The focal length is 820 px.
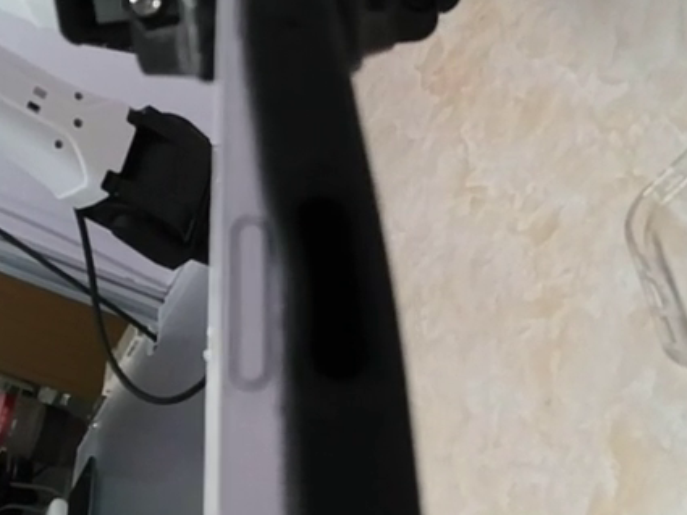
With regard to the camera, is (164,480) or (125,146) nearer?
(125,146)

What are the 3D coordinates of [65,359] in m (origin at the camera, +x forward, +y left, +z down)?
(1.712, 0.599, 0.219)

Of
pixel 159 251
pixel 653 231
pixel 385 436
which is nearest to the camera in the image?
pixel 385 436

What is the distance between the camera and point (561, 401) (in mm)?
298

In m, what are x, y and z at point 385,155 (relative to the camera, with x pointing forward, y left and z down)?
(0.522, -0.027, -0.065)

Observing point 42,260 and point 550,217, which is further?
point 42,260

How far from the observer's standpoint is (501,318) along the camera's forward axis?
0.350 m

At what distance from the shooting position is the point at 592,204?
32.4 cm

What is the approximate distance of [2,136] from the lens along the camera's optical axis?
17.99 inches

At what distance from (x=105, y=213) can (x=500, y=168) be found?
25.3cm

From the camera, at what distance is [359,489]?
0.203 ft

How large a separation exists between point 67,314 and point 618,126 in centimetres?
159.5

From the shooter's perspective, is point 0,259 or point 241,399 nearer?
point 241,399

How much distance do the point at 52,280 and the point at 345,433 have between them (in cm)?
81.4

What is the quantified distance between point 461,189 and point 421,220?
35 mm

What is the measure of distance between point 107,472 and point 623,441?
0.690 m

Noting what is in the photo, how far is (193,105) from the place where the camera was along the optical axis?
78.0 centimetres

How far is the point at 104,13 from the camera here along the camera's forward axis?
19.4cm

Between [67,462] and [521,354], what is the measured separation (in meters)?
0.829

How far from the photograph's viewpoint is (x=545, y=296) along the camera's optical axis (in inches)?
12.99

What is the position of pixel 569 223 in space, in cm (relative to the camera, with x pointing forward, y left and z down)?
(33.3, -9.3, -1.4)

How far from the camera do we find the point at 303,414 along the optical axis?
2.52 inches

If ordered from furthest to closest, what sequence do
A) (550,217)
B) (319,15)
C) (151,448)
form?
(151,448)
(550,217)
(319,15)
